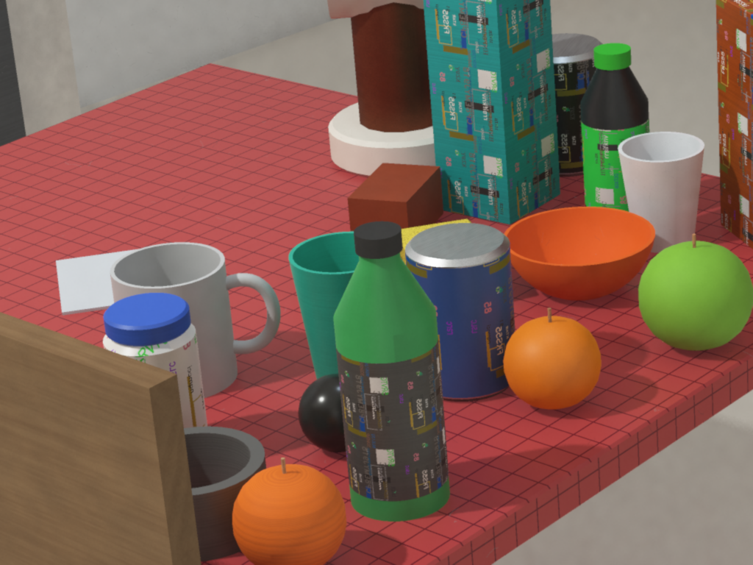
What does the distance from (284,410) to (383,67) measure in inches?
19.07

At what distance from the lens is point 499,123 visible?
190.6 centimetres

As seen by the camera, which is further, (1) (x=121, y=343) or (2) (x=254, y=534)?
(1) (x=121, y=343)

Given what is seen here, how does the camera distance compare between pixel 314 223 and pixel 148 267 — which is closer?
pixel 148 267

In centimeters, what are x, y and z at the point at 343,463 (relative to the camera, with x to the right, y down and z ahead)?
(-2.3, 12.3, 157.6)

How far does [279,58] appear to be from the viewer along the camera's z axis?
14.884 feet

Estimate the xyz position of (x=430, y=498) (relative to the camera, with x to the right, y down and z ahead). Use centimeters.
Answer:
(3.5, 13.9, 149.8)

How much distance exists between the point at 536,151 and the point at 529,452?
0.443 metres

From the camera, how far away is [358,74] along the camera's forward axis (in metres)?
2.071

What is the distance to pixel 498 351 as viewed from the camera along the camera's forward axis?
1636 millimetres

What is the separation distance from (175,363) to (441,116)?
473mm

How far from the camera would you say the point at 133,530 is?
126.9cm

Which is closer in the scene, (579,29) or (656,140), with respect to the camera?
(656,140)

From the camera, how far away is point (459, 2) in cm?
188.6

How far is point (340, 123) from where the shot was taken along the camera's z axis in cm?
210.1

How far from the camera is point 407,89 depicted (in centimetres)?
205.1

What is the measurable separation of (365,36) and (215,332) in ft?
1.499
